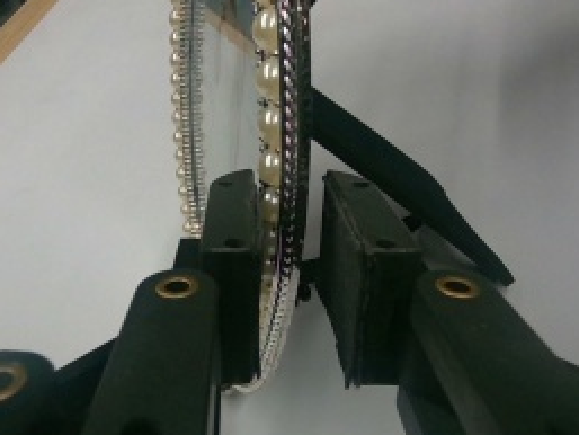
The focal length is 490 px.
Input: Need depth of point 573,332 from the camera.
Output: 0.179 meters
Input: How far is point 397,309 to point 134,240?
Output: 0.202 meters
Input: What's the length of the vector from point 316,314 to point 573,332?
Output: 0.094 meters
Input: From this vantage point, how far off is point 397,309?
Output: 0.084 meters
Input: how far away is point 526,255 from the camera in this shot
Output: 0.202 meters
